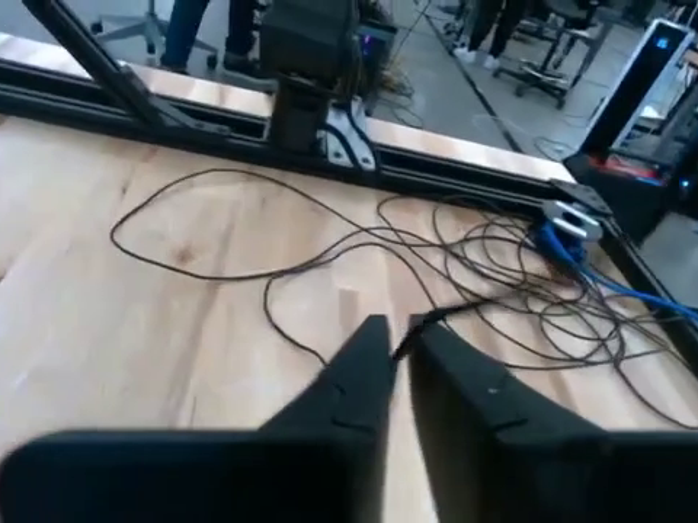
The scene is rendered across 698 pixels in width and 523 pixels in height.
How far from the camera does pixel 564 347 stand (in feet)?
1.25

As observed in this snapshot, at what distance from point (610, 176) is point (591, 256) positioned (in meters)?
1.70

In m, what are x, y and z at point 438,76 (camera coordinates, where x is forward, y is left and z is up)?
(3.763, -0.720, 1.493)

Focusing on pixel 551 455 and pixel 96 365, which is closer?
pixel 551 455

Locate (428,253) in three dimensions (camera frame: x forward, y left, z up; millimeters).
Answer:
(434, -73, 8)

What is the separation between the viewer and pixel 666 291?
0.45 metres

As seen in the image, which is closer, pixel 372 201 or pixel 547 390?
pixel 547 390

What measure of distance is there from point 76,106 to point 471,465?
49.3 centimetres

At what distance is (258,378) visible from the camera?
28.9 centimetres

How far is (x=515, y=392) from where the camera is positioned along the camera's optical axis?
6.8 cm

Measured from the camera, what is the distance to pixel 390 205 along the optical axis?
480 millimetres

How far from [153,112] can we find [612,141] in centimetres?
230.2

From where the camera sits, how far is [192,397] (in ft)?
0.88

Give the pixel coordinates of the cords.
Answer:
(470, 262)

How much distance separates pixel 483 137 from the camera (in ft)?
9.83

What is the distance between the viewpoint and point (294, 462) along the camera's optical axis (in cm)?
3.4

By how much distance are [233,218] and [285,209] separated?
5.1 cm

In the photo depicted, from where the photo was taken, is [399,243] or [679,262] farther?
[679,262]
